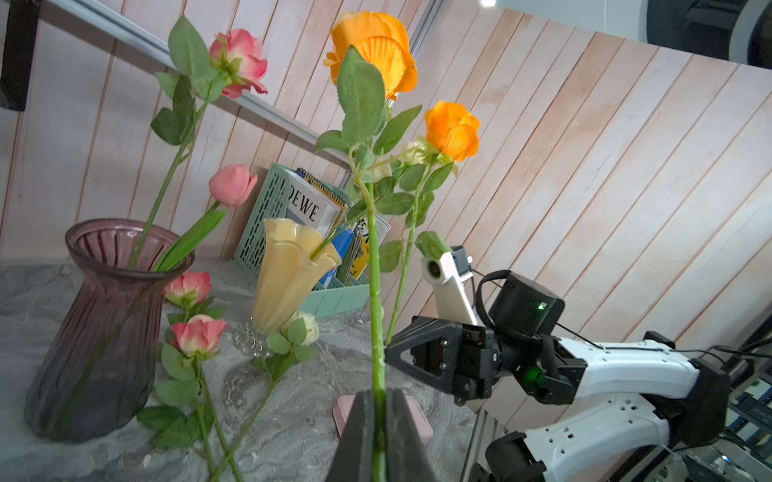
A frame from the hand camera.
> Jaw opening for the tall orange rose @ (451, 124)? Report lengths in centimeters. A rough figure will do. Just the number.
7
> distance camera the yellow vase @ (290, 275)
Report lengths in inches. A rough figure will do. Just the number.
18
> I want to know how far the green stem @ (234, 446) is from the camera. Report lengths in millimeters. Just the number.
355
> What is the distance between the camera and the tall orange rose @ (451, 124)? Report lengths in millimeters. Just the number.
289
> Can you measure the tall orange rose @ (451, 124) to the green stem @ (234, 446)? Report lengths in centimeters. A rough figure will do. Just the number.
46
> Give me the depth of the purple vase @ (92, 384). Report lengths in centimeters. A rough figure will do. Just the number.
27
